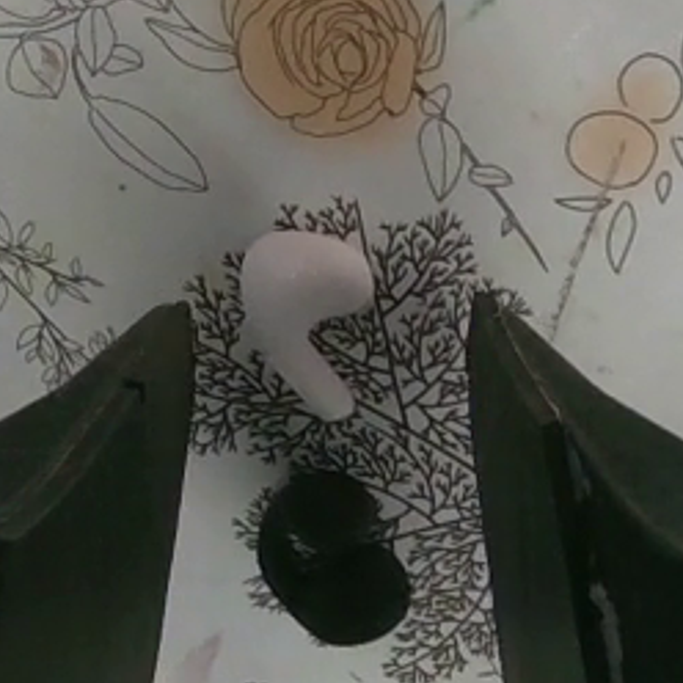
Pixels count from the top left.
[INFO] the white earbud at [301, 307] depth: 16.3 cm.
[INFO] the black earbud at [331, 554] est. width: 2.0 cm.
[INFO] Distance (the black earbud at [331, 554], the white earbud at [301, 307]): 4.0 cm.
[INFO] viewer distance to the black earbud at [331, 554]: 16.8 cm.
